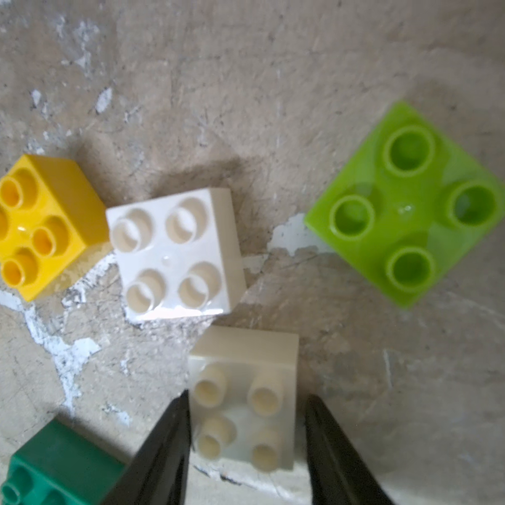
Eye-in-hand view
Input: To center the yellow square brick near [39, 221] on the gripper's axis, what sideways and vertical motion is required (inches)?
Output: It's 2.5 in to the left and 2.2 in up in the gripper's frame.
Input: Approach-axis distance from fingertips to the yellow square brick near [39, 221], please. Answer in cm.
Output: Estimated 1.7 cm.
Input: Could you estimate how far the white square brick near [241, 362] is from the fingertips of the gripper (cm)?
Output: Estimated at 2.6 cm.
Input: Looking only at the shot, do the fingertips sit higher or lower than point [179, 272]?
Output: The fingertips are lower in the shot.
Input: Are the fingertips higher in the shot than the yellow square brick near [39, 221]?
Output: No.
